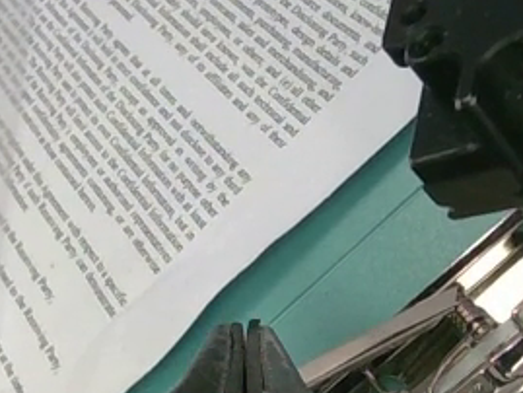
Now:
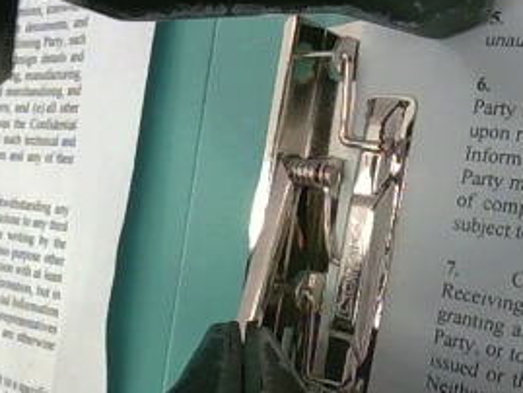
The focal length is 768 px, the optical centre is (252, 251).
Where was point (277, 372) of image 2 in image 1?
on the gripper
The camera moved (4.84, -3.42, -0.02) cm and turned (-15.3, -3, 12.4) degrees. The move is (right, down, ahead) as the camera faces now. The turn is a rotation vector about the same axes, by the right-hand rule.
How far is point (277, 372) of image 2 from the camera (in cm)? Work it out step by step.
Same point in image 1: it moves with the camera, so can't triangulate
Depth by eye ≈ 11.6 cm
